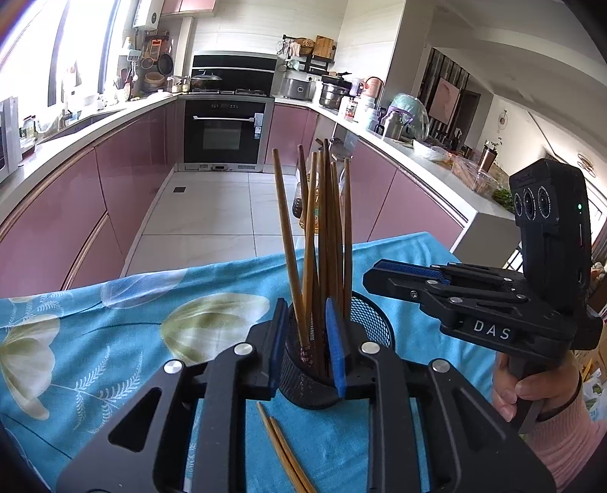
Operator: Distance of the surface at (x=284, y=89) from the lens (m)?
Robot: 1.973
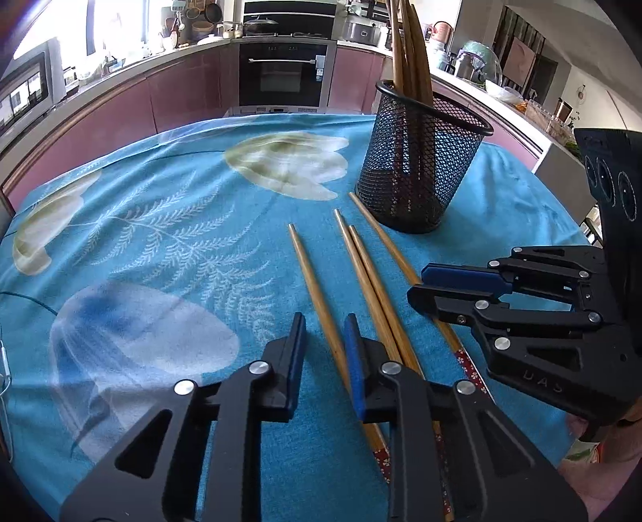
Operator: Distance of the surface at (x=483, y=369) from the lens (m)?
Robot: 0.120
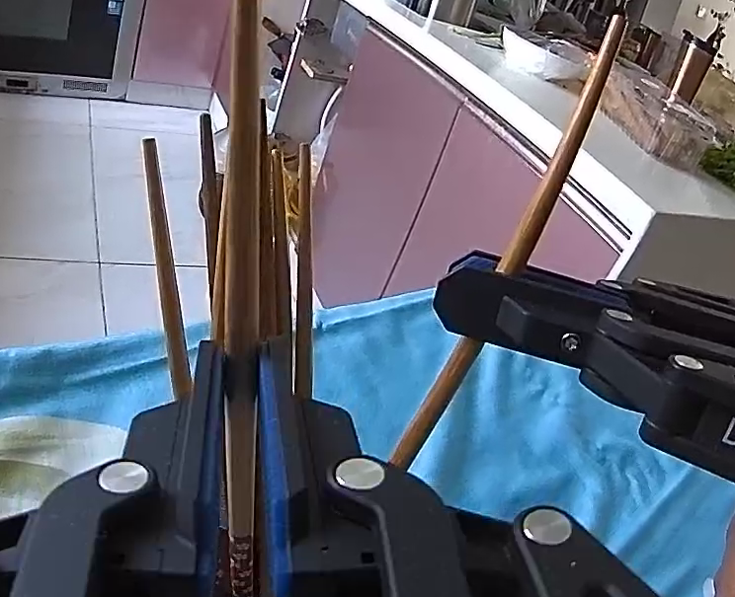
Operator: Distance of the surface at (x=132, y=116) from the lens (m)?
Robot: 2.079
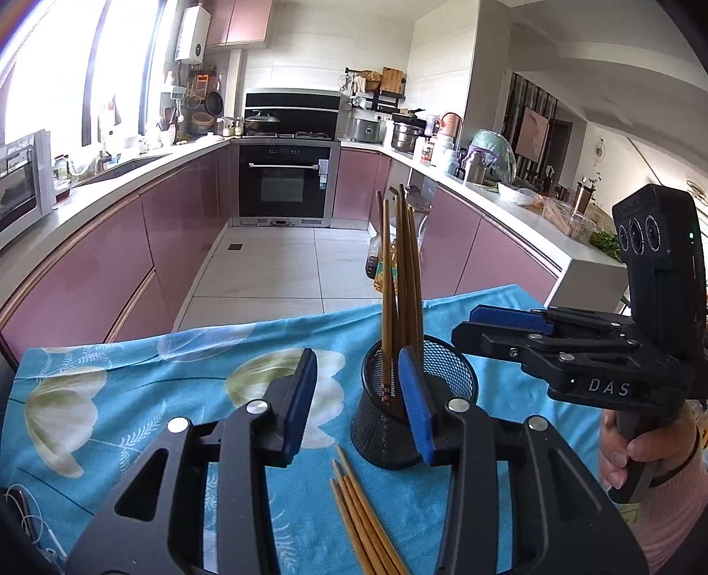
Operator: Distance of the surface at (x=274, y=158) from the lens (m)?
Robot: 1.934
